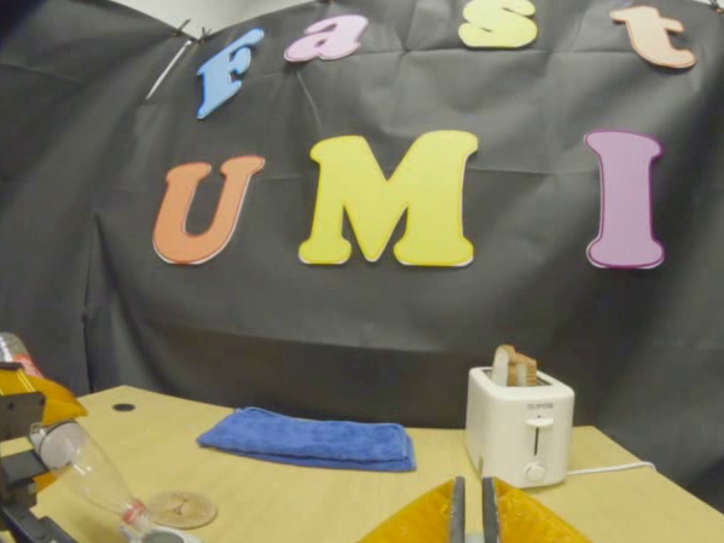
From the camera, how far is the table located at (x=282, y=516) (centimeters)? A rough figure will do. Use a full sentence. The table located at (x=282, y=516) is at a depth of 38 centimeters.
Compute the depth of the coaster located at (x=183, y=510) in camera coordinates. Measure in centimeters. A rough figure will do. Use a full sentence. The z-distance from the camera to the coaster located at (x=183, y=510) is 36 centimeters.
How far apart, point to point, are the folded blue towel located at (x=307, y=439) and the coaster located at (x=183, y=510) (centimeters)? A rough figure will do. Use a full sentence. The 3D distance between the folded blue towel located at (x=307, y=439) and the coaster located at (x=183, y=510) comes to 28 centimeters.
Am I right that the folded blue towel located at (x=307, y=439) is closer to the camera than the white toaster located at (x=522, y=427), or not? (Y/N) N
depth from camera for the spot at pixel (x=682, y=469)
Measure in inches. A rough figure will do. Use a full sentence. The distance between the lens and the spot at pixel (x=682, y=469) is 18 inches.
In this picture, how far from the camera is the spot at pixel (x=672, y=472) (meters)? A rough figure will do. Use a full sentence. Relative to the camera, the spot at pixel (x=672, y=472) sits at a depth of 0.47 meters.
